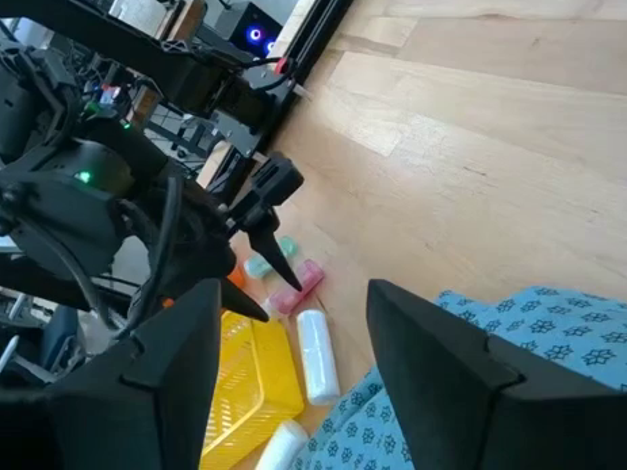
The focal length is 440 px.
**Question:** Up or down, and how much, to bring the fingers in line with the white cylindrical tube seen at (316, 354) in the wrist camera picture? Give it in inches. No need to be exact.
**Answer:** 7 inches down

**Question:** What is the remaining forward travel for the fingers to reach the yellow slotted plastic basket seen at (239, 388)? Give it in inches. No need to be exact.
**Answer:** 11 inches

**Question:** to reach the pinkish-red capped tube seen at (310, 274) do the jaws go right? Yes or no?
**Answer:** yes

**Question:** What's the distance from the claw tips to the blue star-patterned cloth seen at (599, 337)? Give it in inches. No need to be exact.
**Answer:** 5 inches

**Question:** gripper to the yellow slotted plastic basket seen at (239, 388): go left or go right?
**Answer:** left

